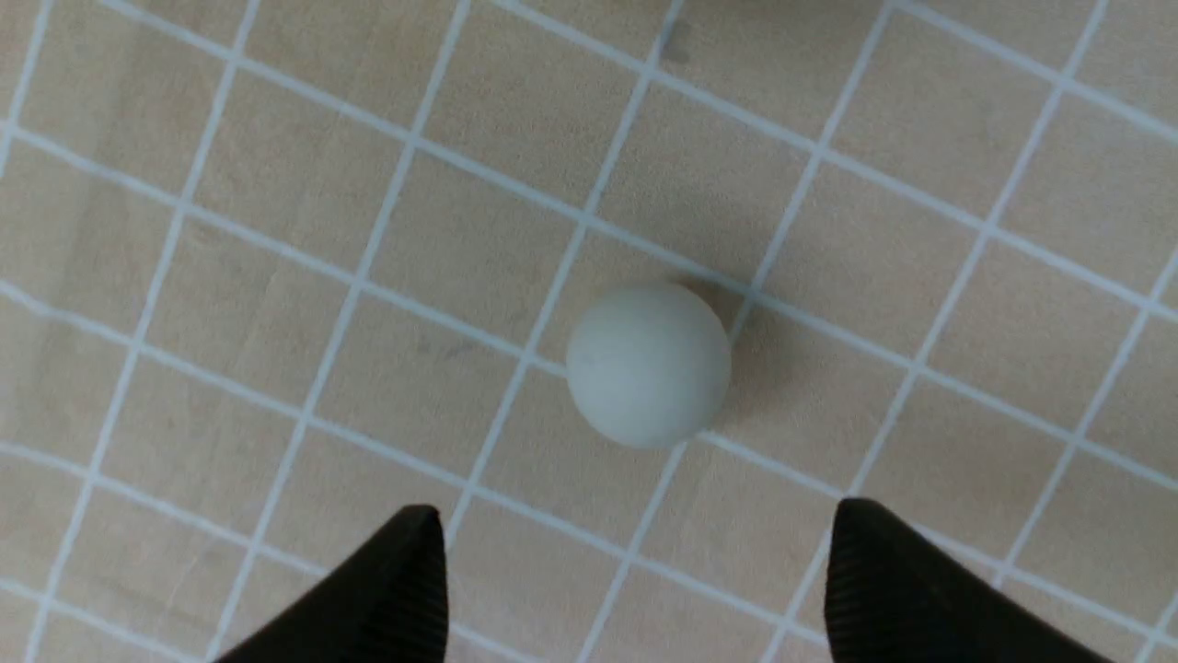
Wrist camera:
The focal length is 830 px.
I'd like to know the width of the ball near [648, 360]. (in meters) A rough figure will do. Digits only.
0.04
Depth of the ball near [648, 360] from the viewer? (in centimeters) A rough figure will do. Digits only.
18
